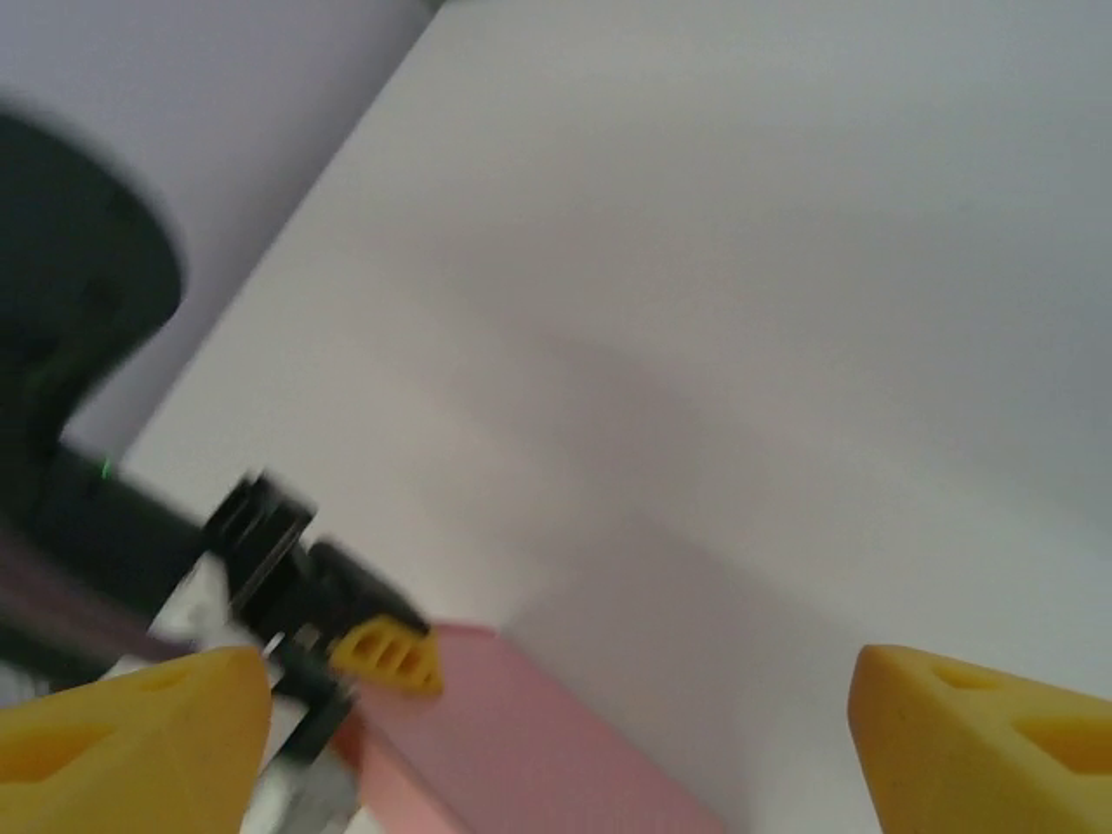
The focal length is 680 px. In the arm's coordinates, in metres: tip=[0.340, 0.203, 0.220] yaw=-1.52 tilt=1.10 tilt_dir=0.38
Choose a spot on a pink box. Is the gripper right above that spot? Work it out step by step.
Pink box: at (499, 756)
Where the gripper would land: (869, 762)
Error right in the image ≈ -0.098 m
Error up in the image ≈ 0.002 m
Image right, in the arm's axes = (cos(yaw), sin(yaw)) = (cos(-1.52), sin(-1.52)) = (0.051, -0.999)
Image up, in the arm's axes = (-sin(yaw), cos(yaw)) = (0.999, 0.051)
Move = error right × image right + error up × image up = -0.098 × (0.051, -0.999) + 0.002 × (0.999, 0.051) = (-0.003, 0.098) m
Goal = tip + move = (0.340, 0.203) + (-0.003, 0.098) = (0.337, 0.301) m
Length of the move = √((-0.003)² + 0.098²) = 0.098 m
Lined up (within 0.02 m)? 0.098 ≥ 0.02, so no
